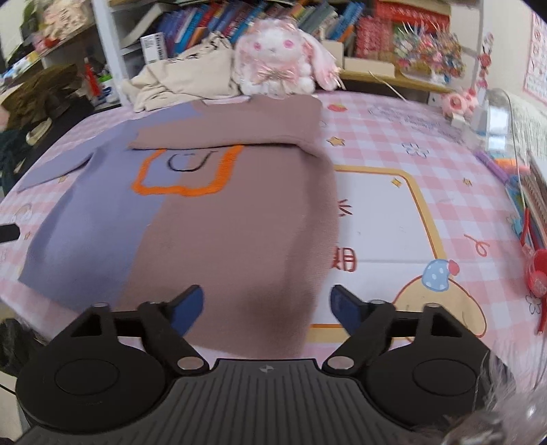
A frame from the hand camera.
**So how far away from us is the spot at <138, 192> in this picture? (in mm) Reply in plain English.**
290 mm or so.

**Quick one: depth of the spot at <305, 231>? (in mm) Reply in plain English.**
Roughly 227 mm from the viewpoint.

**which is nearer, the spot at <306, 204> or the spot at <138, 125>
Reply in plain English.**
the spot at <306, 204>

